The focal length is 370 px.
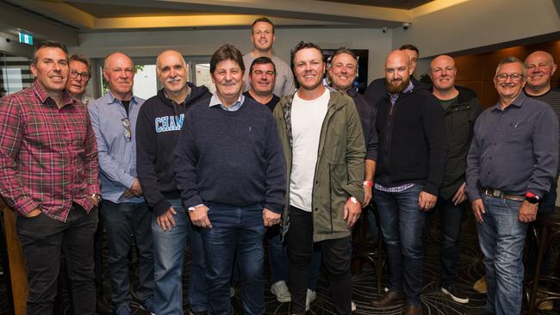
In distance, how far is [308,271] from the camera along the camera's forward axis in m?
2.43

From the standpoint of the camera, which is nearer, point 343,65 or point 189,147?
point 189,147

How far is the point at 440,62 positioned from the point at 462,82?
595 centimetres

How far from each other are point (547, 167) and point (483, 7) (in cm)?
462

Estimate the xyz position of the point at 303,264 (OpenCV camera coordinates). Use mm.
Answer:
(142, 645, 2242)

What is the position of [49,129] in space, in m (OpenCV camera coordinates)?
(-1.19, -0.14, 1.93)

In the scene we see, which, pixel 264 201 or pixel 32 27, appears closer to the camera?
pixel 264 201

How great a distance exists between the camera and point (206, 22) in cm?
764

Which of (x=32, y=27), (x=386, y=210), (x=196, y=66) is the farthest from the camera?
(x=196, y=66)

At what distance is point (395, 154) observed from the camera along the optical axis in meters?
2.38

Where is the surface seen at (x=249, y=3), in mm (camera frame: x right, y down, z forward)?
(-482, -2437, 5879)

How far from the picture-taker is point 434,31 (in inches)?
264

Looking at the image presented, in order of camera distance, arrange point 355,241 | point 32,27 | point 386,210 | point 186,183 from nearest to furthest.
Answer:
point 186,183 < point 386,210 < point 355,241 < point 32,27

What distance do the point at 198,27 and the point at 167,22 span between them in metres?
0.62

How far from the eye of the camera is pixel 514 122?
218 cm

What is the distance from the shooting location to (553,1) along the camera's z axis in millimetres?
4539

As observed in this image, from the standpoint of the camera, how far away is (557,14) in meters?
4.57

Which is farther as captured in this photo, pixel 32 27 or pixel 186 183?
pixel 32 27

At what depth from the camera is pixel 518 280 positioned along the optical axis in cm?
218

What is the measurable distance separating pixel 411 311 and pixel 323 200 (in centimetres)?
108

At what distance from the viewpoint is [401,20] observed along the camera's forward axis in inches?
281

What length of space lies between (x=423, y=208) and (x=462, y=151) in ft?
1.95

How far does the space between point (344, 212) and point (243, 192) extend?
602mm
